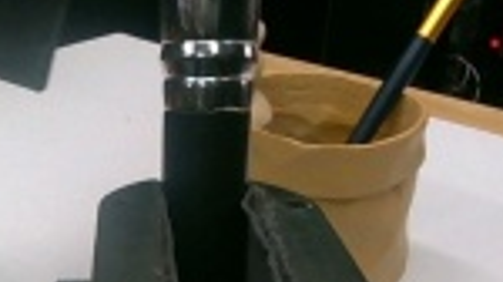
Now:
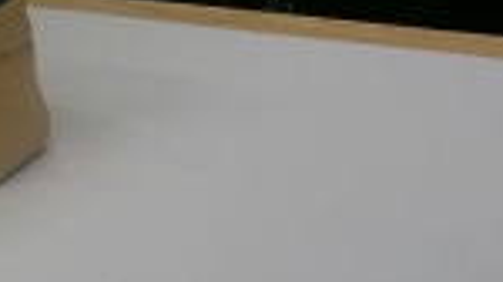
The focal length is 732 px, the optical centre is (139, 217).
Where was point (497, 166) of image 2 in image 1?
out of view
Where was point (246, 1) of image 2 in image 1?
[431, 78]
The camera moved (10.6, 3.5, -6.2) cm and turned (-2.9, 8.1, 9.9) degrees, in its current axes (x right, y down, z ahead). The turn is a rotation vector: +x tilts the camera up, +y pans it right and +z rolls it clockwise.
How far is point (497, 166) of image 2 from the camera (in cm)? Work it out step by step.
Same point in image 1: out of view, so can't triangulate
Estimated depth ≈ 30.8 cm
